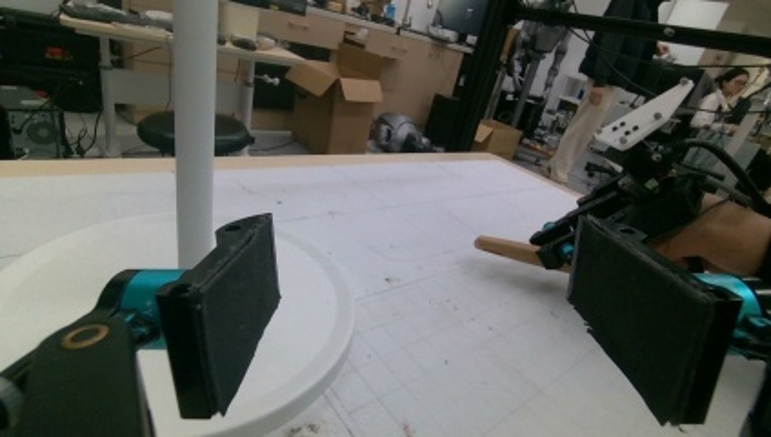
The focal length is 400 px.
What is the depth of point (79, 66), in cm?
226.0
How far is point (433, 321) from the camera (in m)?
0.296
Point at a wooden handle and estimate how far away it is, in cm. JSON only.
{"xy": [517, 250], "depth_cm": 37.2}
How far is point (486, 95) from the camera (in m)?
1.548
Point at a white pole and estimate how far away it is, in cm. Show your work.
Position in the image: (191, 101)
Edge pixels: (175, 133), (213, 133)
Size in the image = 213 − 175 = 38 px
Real size ≈ 1.8 cm
Depth = focal length × real size / size in the image = 400 × 1.8 / 38 = 18.9 cm
